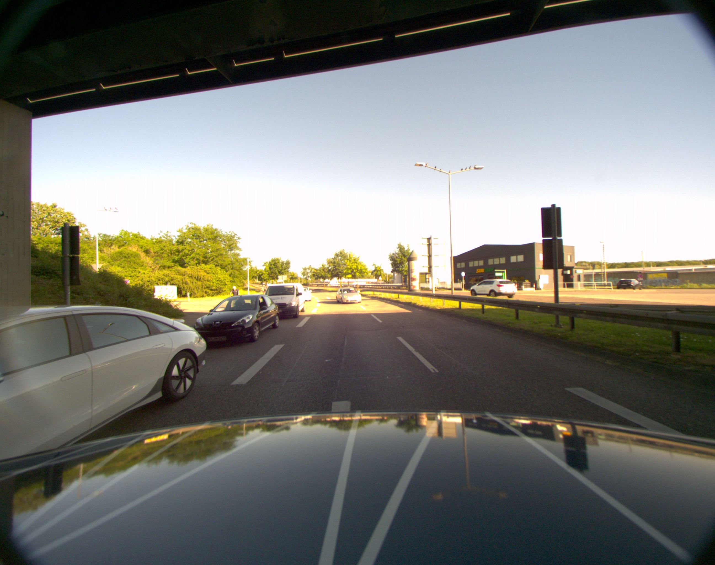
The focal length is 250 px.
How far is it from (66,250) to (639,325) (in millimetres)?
14324

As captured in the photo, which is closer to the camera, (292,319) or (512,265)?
(292,319)

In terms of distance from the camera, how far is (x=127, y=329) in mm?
3179

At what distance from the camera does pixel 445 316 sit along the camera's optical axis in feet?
38.0

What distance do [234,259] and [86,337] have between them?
169 feet

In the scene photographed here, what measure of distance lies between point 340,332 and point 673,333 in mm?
7742

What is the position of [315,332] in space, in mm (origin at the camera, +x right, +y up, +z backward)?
(-1586, -1740, -9207)

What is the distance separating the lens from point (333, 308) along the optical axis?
18611 mm

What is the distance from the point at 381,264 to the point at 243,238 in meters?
33.1

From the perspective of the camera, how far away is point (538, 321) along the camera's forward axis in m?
9.01

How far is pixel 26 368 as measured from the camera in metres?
2.31

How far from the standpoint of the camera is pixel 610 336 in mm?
6361

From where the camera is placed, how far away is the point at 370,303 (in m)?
21.2

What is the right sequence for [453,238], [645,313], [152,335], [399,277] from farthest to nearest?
[399,277] → [453,238] → [645,313] → [152,335]

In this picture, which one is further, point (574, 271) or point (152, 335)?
point (574, 271)

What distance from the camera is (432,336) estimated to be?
771cm

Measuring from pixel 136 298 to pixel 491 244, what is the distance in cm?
4896

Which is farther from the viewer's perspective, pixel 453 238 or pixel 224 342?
pixel 453 238

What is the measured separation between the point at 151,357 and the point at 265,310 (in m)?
5.89

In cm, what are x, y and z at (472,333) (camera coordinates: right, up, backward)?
(361, -153, -795)

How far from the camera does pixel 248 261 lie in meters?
57.7

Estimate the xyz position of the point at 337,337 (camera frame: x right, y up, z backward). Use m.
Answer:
(-0.68, -1.69, -8.17)

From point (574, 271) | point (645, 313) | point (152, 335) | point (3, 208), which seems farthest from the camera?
point (574, 271)
